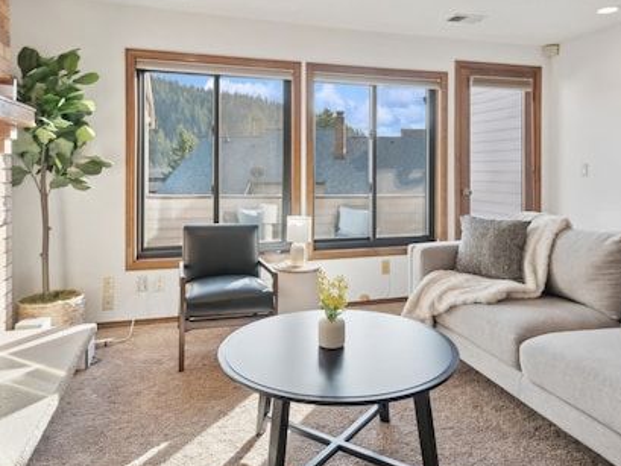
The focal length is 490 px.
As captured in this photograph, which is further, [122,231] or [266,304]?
[122,231]

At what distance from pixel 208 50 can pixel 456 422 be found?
313cm

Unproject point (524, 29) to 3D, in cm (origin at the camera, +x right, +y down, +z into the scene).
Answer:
(188, -178, 412)

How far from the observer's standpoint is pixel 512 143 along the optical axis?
492cm

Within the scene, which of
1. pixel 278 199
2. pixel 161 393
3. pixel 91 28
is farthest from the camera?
pixel 278 199

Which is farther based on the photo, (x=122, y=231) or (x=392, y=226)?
(x=392, y=226)

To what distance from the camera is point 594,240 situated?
104 inches

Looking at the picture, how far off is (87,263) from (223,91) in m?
1.69

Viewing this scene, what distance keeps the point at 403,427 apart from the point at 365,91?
9.87ft

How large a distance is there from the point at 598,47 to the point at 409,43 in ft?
5.45

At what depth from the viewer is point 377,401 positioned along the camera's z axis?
5.12ft

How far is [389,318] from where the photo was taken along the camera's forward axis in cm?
238

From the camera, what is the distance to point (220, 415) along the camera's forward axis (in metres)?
2.45

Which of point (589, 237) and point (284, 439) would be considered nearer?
point (284, 439)

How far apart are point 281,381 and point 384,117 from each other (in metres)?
3.28

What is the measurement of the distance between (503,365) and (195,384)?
1630mm

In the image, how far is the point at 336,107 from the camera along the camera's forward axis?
169 inches

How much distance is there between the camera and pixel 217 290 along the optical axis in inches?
116

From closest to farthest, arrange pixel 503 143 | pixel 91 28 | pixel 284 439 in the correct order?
pixel 284 439
pixel 91 28
pixel 503 143

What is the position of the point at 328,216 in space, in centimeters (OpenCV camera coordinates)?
(17, -16, 440)

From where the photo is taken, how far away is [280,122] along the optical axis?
4.15m

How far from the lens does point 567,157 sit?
4.60 metres

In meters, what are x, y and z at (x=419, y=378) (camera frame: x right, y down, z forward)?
(0.37, 0.49, 1.69)
